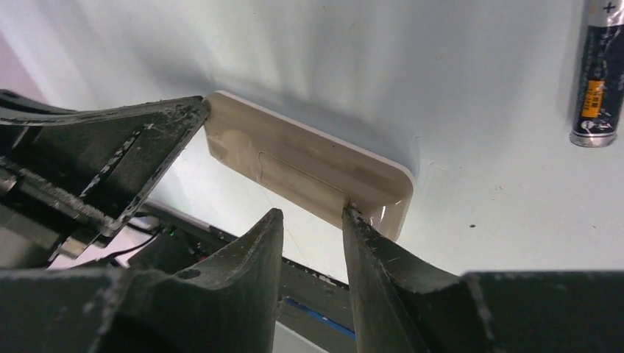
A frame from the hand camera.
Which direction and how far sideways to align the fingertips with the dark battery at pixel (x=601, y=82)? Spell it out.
Right by eight centimetres
